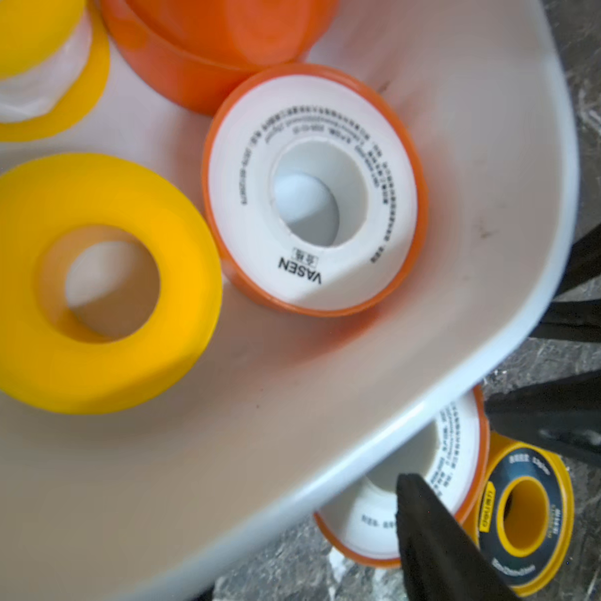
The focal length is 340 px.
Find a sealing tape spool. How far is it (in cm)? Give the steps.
Position in the image: (302, 121)
Opposite edges: (314, 65), (314, 315)
Size in pixels = 315 - 65 = 250 px
Real size ≈ 7.1 cm
Distance = focal length × real size / size in pixels = 340 × 7.1 / 250 = 9.7 cm
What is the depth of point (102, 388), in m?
0.080
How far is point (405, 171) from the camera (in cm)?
11.3
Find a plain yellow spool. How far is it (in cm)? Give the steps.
Position in the image: (45, 209)
Opposite edges: (81, 154), (81, 413)
Size in pixels = 413 - 154 = 259 px
Real size ≈ 5.7 cm
Distance = focal length × real size / size in pixels = 340 × 5.7 / 259 = 7.5 cm
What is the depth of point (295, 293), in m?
0.097
